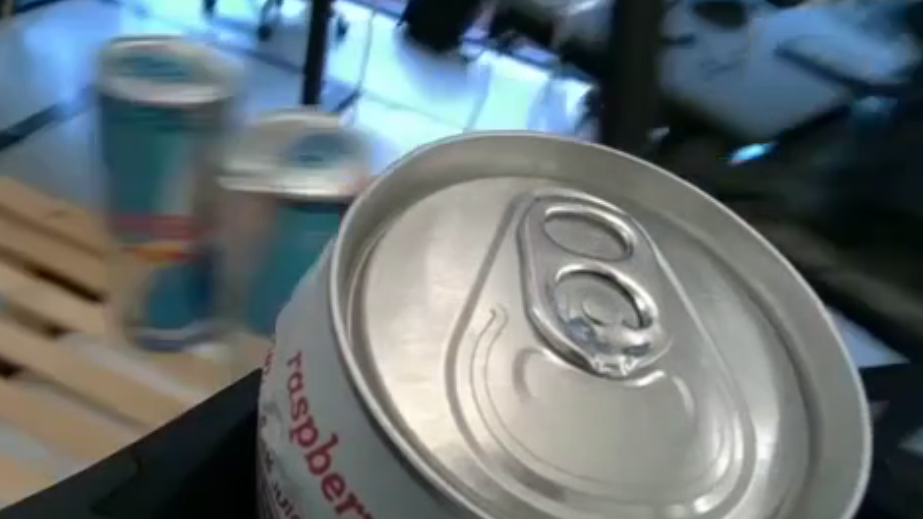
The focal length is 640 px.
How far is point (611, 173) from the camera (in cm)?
8.5
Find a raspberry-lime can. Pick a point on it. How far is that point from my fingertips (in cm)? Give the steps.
Where the fingertips would meet: at (466, 395), depth ≈ 11.0 cm
Raspberry-lime can: at (559, 396), depth ≈ 6.5 cm
Ahead = object depth - fingertip depth = 6.5 - 11.0 = -4.5 cm
Right of the fingertips ≈ 0.5 cm
Down from the fingertips ≈ -0.8 cm
Straight-line distance = √(ahead² + right² + down²) = √((-4.5)² + 0.5² + (-0.8)²) = 4.6 cm
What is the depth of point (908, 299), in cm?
26.8
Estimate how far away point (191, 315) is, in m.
0.28
